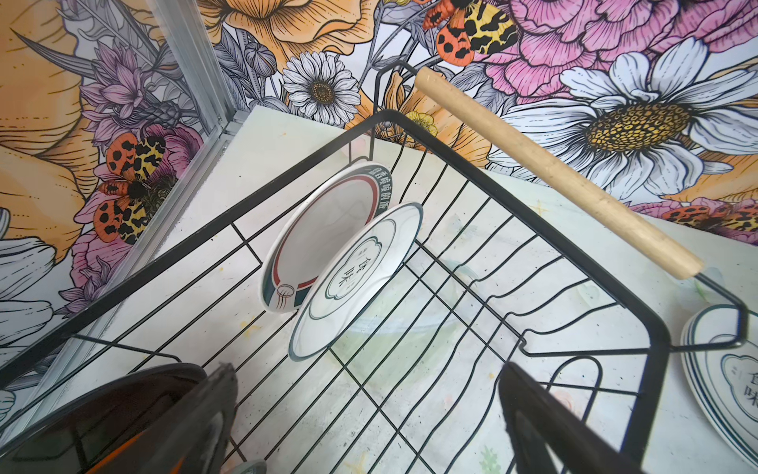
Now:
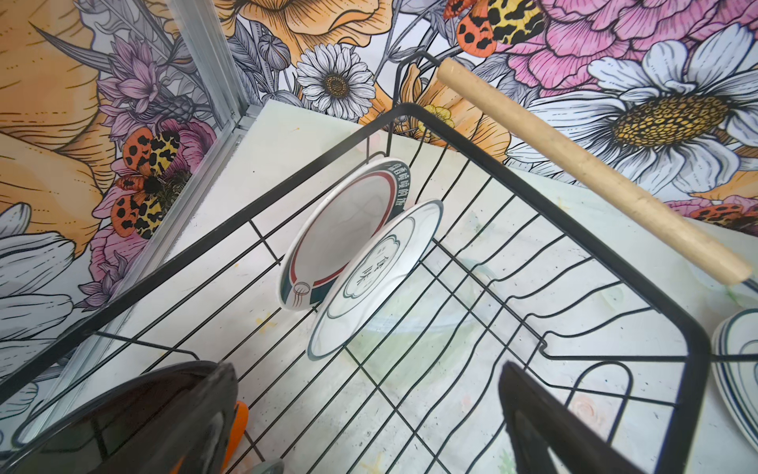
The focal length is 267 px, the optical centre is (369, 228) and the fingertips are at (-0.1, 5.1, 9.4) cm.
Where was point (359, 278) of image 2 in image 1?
[341, 279]
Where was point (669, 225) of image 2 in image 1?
[628, 224]
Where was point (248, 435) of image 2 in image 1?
[232, 438]
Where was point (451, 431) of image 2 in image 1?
[433, 429]
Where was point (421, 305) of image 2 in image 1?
[405, 306]
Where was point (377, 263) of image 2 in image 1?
[359, 265]
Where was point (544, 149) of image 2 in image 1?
[514, 154]
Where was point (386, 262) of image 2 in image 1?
[368, 263]
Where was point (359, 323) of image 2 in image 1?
[343, 325]
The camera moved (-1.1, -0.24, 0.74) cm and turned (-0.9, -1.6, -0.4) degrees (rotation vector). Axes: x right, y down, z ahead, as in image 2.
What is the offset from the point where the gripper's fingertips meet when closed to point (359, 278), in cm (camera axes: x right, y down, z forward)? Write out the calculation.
In image 1: (341, 279)
Lens distortion: small
With the camera's turn undone = (341, 279) rotated by (0.9, 1.6, 0.4) degrees = (348, 274)
Disparity in x = 348 - 359 = -11 px
Pixels from centre = 348 - 369 = -21 px
Depth = (focal length × move right - pixels from centre × move ahead) / disparity = (267 × (-1.1) - (-21) × 0.74) / (-11) = (-293.7 - (-15.54)) / (-11) = -278.16 / (-11) = 25.3 cm
Right of the camera ≈ -0.9 cm
Down from the camera ≈ 4.4 cm
From the fingertips = (right, down, depth) - fingertips = (-0.9, 4.4, 25.3) - (-0.1, 5.1, 9.4) = (-0.8, -0.7, 15.9) cm
Would closing now pinch that exact spot? no
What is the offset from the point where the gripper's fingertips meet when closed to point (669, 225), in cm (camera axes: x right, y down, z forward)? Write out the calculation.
In image 1: (628, 224)
Lens distortion: small
With the camera's turn undone = (628, 224) rotated by (0.9, 1.6, 0.4) degrees = (643, 222)
Disparity in x = 643 - 669 = -26 px
Pixels from centre = 643 - 369 = 274 px
Depth = (focal length × move right - pixels from centre × move ahead) / disparity = (267 × (-1.1) - 274 × 0.74) / (-26) = (-293.7 - 202.76) / (-26) = -496.46 / (-26) = 19.1 cm
Right of the camera = (x - centre x) × depth / focal length = (669 - 369) × 19.1 / 267 = 21.5 cm
Down from the camera = (y - centre y) × depth / focal length = (225 - 228) × 19.1 / 267 = -0.2 cm
From the fingertips = (right, down, depth) - fingertips = (21.5, -0.2, 19.1) - (-0.1, 5.1, 9.4) = (21.6, -5.3, 9.7) cm
Would closing now pinch that exact spot? no
